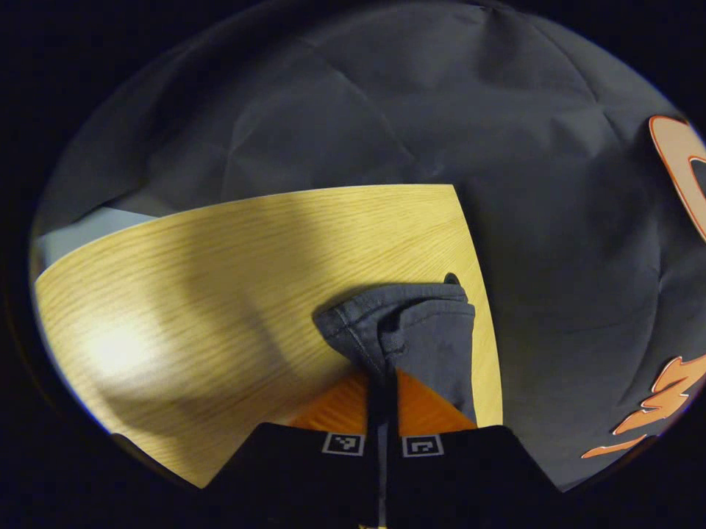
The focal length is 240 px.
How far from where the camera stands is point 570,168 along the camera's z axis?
0.663 ft

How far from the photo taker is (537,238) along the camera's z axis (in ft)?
0.922

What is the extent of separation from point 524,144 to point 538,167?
47mm

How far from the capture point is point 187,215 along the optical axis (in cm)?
8.0

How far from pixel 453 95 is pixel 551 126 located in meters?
0.167

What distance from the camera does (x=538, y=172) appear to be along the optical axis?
0.244 m

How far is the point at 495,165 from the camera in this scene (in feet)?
0.956

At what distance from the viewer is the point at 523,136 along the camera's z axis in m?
0.234

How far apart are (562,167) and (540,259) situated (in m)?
0.174

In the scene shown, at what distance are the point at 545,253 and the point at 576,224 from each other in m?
0.079

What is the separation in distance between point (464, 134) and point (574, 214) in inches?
8.92

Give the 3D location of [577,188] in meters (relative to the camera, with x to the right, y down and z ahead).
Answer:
(0.317, -0.131, 0.204)

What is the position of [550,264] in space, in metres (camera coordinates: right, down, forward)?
(0.309, -0.001, 0.276)

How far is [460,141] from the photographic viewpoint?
1.006 ft

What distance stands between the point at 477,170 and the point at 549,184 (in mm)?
123

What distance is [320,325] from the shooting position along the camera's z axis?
0.370 ft

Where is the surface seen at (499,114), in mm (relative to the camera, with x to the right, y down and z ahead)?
(213, -269, 237)

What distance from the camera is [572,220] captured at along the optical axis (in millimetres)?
228
